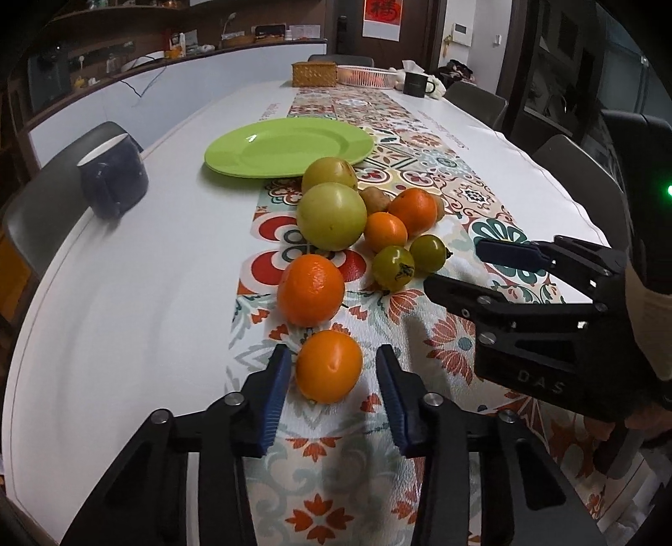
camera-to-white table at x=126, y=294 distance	16.3 cm
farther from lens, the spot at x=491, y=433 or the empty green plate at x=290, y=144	the empty green plate at x=290, y=144
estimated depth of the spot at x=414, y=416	7.3 cm
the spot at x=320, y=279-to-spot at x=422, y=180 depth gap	14.4 cm
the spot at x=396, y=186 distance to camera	26.6 cm
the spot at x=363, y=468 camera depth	10.7 cm
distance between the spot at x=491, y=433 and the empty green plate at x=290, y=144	37.1 cm
